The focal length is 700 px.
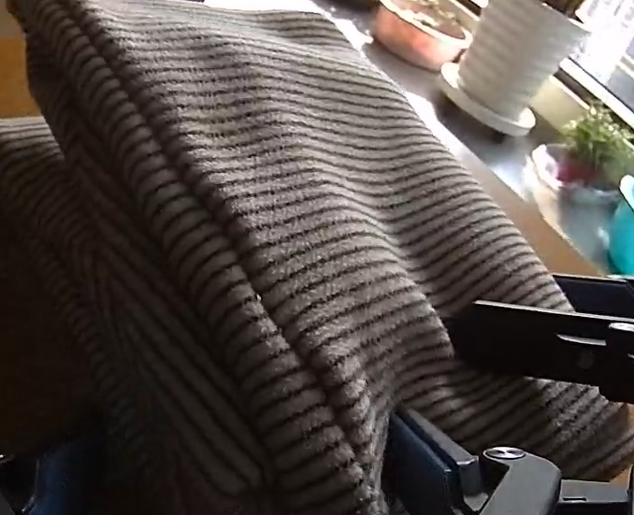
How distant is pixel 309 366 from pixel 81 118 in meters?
0.074

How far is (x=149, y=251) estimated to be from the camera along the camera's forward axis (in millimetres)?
138

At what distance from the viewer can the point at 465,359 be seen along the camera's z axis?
6.93 inches

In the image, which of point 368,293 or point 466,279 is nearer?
point 368,293

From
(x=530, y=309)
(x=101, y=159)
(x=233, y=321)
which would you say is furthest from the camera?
(x=530, y=309)

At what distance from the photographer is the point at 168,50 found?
0.151 metres

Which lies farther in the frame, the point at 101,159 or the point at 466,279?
the point at 466,279

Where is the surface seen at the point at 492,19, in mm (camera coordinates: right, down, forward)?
(503, -663, 1849)

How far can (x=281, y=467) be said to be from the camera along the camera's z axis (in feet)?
0.410

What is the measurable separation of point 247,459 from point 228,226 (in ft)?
0.145

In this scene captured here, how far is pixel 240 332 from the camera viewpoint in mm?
124

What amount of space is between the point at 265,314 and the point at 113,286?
0.127 feet

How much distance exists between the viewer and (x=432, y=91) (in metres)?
2.051

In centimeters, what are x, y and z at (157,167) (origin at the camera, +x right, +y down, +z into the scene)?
(-3.1, -1.8, 13.3)

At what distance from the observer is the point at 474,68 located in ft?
6.376

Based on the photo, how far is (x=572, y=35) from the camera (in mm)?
1753

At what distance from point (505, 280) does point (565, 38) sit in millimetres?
1793
